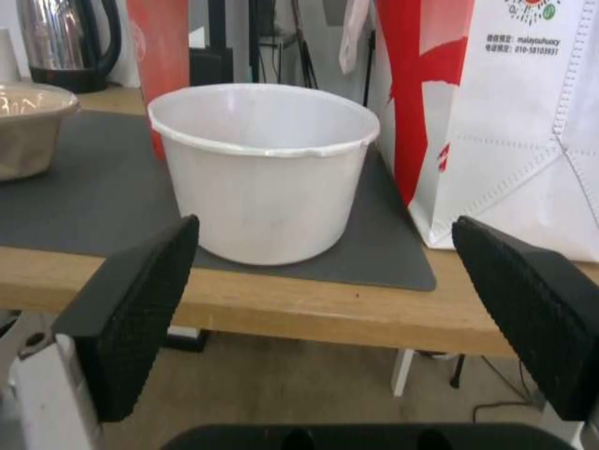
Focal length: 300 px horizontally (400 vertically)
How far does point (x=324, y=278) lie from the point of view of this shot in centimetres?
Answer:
26.9 cm.
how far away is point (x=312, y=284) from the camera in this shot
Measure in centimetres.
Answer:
26.1 cm.
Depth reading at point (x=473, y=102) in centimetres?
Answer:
27.8 cm.
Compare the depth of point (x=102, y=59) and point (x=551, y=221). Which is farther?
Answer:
Point (x=102, y=59).
